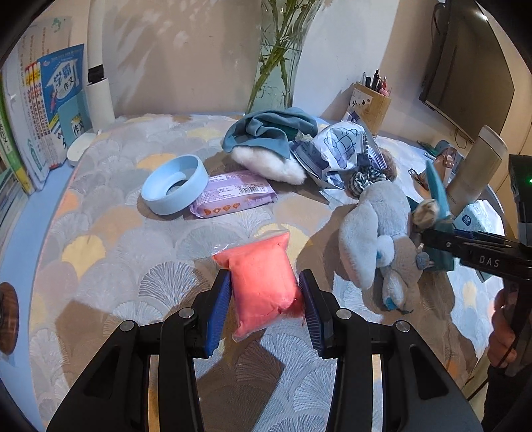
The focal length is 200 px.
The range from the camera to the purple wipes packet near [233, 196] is 18.1 centimeters.
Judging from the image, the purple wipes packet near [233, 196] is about 7.5 centimeters long.
